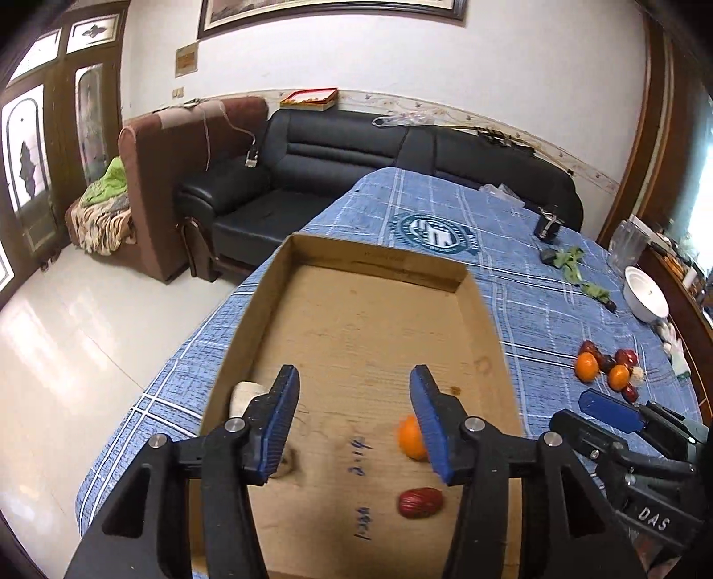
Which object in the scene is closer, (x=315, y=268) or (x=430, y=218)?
(x=315, y=268)

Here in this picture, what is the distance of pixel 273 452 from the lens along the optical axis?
73 millimetres

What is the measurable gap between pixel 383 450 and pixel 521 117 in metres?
1.68

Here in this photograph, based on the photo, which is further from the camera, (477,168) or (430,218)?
(477,168)

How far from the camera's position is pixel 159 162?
35.41 inches

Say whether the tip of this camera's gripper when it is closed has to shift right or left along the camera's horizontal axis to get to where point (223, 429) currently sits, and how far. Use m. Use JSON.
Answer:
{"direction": "left", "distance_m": 0.040}

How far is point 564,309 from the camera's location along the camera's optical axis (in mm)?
321

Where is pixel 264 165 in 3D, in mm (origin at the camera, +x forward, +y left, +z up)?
(1352, 510, 756)

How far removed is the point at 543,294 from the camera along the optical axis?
338 millimetres

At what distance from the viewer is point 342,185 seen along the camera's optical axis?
129.8cm

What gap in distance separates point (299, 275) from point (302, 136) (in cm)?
134.0

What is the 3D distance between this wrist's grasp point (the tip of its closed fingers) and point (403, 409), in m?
0.09

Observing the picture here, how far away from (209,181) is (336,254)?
3.949 ft

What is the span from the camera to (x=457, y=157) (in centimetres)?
113.3

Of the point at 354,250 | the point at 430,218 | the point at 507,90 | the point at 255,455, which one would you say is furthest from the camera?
the point at 507,90

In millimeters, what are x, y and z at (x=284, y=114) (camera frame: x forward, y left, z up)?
(1277, 403, 1067)

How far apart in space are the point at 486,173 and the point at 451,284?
114.9cm

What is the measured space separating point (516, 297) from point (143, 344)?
143.4cm

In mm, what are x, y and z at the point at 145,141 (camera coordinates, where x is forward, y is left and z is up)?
(768, 904, 680)

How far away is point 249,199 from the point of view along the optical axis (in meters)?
1.24

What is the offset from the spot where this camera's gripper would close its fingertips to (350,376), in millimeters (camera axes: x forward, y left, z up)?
(78, 4, -25)

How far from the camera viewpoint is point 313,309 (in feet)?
0.83

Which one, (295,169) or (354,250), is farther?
(295,169)

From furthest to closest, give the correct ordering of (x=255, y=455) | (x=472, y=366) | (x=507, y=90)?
(x=507, y=90) > (x=472, y=366) > (x=255, y=455)

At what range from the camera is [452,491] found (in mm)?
146

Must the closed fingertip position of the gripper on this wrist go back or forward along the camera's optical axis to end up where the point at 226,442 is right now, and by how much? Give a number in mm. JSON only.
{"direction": "back", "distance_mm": 65}

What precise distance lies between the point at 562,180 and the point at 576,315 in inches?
47.38
